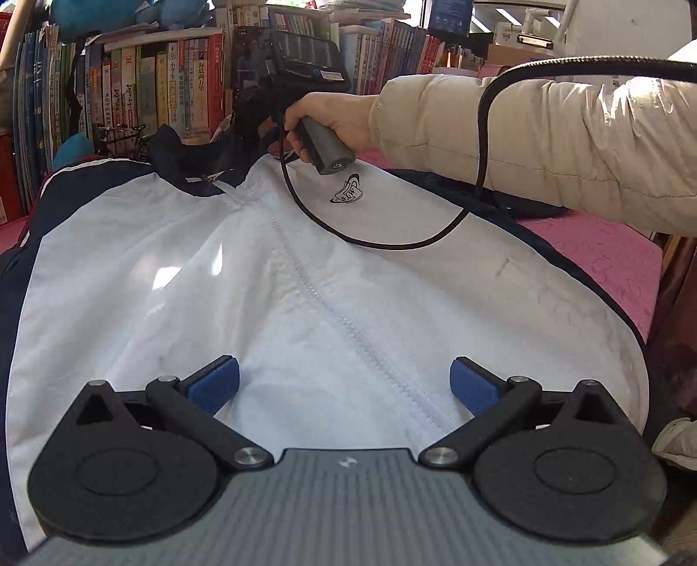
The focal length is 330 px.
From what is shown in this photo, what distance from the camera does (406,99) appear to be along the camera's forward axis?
0.837 ft

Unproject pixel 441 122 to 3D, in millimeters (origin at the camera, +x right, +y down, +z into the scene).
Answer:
(80, -133, 243)

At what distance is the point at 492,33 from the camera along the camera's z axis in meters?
0.631

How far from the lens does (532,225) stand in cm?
39.7

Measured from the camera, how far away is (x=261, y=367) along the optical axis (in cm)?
15.4

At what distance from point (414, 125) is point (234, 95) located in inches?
14.40

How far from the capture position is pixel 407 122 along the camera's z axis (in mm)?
262

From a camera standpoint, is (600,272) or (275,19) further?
(275,19)

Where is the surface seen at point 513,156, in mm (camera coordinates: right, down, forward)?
(134, -99, 222)

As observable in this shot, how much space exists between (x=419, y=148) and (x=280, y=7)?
46.8 centimetres

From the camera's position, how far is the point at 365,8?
1.712 ft

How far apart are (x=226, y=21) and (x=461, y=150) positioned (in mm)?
485

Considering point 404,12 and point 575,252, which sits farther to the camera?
point 404,12

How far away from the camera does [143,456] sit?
0.051m

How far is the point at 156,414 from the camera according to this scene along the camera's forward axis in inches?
3.11

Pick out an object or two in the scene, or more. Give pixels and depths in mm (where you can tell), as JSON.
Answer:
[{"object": "pink-covered desk", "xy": [610, 257], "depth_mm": 353}, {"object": "white-and-navy jacket", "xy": [304, 296]}]

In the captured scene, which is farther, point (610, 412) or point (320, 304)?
point (320, 304)

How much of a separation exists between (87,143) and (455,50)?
30.50 inches
